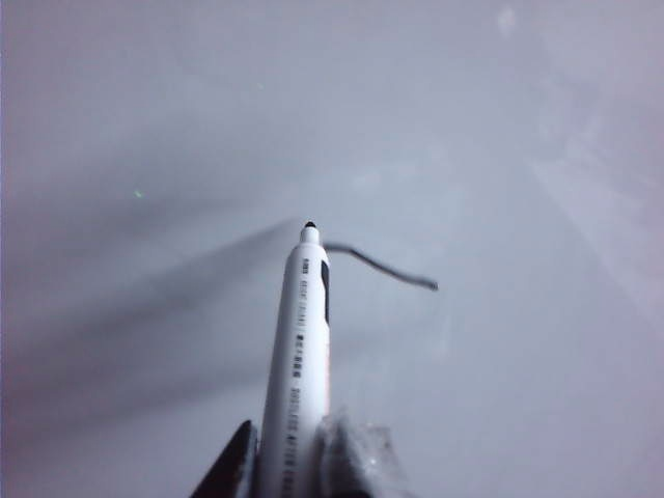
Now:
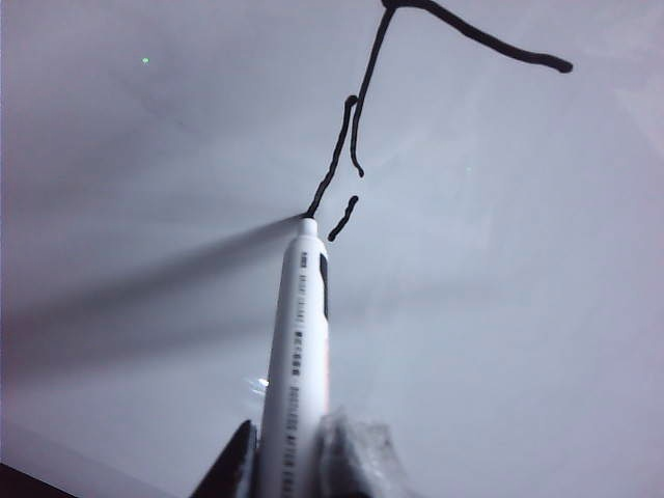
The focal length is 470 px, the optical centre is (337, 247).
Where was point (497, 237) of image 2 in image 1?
[414, 383]
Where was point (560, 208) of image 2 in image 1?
[451, 364]
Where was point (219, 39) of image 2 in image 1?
[225, 261]
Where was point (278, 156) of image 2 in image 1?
[262, 329]
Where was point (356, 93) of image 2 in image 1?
hidden
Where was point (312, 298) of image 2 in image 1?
moved
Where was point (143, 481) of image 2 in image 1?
out of view
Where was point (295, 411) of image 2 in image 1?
moved
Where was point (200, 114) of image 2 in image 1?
[210, 302]
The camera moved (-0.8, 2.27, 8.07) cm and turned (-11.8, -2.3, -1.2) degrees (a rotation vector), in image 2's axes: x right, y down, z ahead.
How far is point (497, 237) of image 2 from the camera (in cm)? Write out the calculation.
In image 1: (414, 383)
Lens distortion: small
Corrected for the turn = (414, 383) rotated by (11.8, 2.3, 1.2) degrees = (429, 285)
Shift in x = 429 − 497 = -68 px
Pixels from centre = 429 − 337 = 92 px
Depth = (focal length × move right − pixels from centre × move ahead) ÷ shift = (470 × (-0.8) − 92 × 8.07) ÷ (-68) = (-376 − 742.44) ÷ (-68) = -1118.44 ÷ (-68) = 16.4 cm
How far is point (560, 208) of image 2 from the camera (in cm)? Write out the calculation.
In image 1: (451, 364)
Lens distortion: small
Corrected for the turn = (451, 364) rotated by (11.8, 2.3, 1.2) degrees = (466, 268)
Shift in x = 466 − 560 = -94 px
Pixels from centre = 466 − 337 = 129 px
Depth = (focal length × move right − pixels from centre × move ahead) ÷ shift = (470 × (-0.8) − 129 × 8.07) ÷ (-94) = (-376 − 1041.03) ÷ (-94) = -1417.03 ÷ (-94) = 15.1 cm
